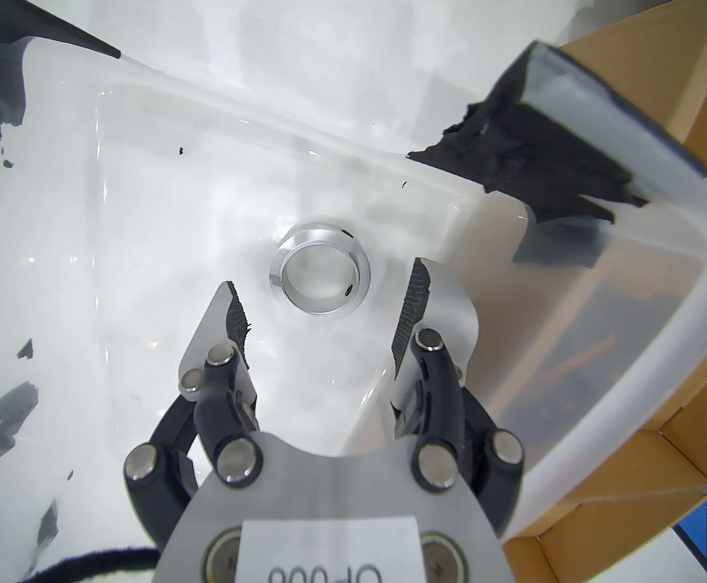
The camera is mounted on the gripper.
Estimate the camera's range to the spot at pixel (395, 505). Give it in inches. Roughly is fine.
About 2 inches.
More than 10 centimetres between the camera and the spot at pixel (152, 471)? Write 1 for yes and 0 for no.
0
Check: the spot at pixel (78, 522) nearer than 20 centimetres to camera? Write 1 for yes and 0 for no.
0
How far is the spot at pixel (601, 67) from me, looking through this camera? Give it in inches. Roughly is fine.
About 3 inches.
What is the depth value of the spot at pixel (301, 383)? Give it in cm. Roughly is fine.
About 17 centimetres.
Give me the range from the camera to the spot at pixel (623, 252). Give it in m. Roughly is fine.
About 0.06 metres.
